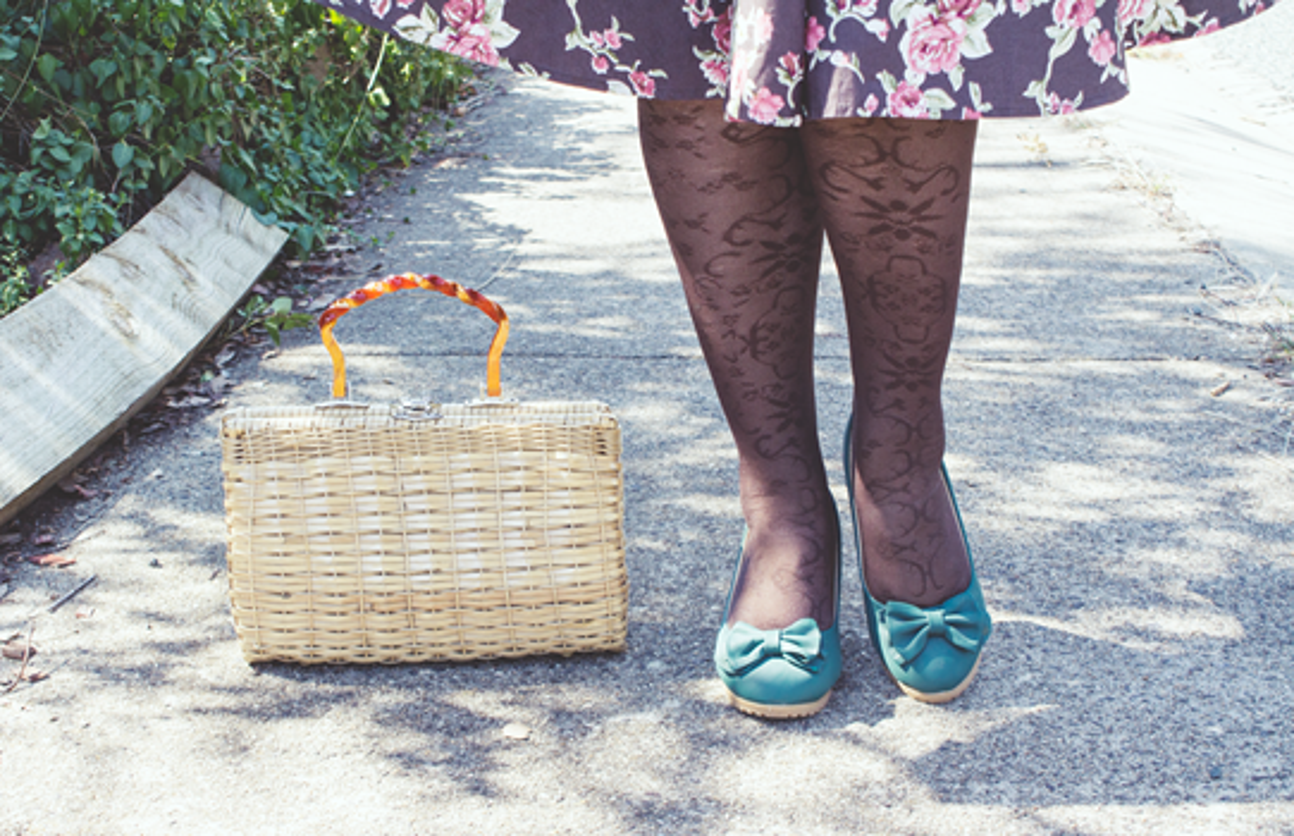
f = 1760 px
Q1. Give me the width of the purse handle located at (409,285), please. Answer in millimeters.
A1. 129

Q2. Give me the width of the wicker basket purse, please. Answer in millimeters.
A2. 270

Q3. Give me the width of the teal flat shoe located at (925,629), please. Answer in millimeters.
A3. 78

